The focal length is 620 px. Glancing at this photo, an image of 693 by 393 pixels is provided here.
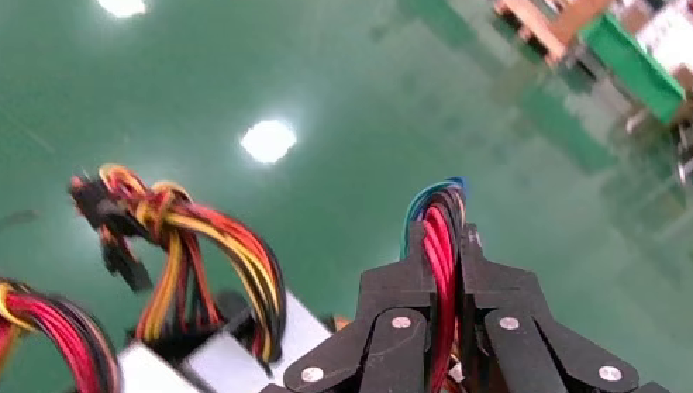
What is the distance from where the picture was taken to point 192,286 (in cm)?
33.0

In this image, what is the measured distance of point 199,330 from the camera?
1.058 feet

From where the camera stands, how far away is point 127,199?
0.323 m

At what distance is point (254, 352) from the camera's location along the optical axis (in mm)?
301

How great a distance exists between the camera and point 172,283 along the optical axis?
32.3 centimetres

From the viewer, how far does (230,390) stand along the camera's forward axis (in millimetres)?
282

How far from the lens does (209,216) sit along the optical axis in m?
0.323

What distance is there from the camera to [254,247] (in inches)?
12.41
